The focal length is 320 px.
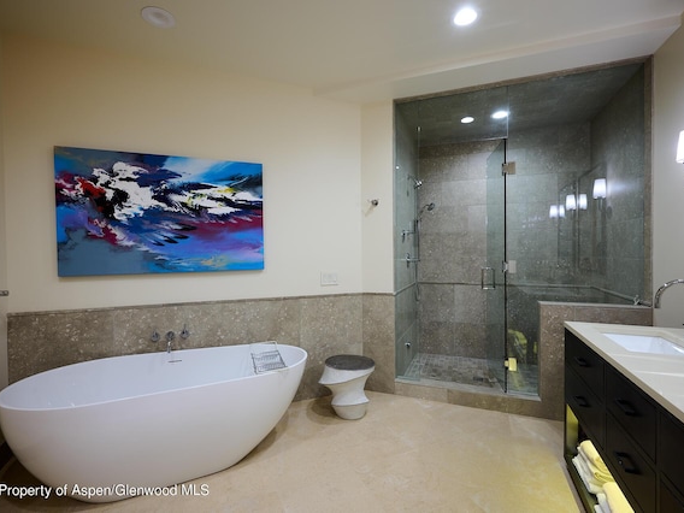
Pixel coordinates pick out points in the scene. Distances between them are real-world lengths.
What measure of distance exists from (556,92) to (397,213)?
5.53 ft

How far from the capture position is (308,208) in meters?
2.87

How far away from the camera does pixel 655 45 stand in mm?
2200

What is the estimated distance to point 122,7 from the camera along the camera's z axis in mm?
1859

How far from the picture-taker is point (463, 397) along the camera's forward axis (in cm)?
278

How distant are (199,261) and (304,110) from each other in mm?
1615

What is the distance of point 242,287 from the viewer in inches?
105

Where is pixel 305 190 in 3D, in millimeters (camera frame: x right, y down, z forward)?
(-336, -595, 2857)

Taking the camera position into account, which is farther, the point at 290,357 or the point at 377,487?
the point at 290,357

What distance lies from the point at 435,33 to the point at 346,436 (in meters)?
2.88

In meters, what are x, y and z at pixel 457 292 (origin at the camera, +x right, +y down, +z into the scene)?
(1.36, 0.42, 3.78)

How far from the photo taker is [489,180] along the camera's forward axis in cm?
348

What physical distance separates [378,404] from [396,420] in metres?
0.29

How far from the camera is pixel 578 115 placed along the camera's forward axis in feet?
9.97

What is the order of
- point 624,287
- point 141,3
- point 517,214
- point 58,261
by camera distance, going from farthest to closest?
point 517,214 → point 624,287 → point 58,261 → point 141,3

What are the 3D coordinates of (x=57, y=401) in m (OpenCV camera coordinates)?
(-1.76, 0.89, 1.92)

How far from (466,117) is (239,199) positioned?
2.36 m

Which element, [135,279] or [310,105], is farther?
[310,105]

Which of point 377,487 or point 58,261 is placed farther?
point 58,261

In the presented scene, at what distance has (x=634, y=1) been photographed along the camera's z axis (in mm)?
1883

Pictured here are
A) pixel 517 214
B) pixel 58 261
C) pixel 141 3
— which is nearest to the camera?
pixel 141 3

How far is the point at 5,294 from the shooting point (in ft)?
6.20

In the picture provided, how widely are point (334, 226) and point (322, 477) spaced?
1922 mm
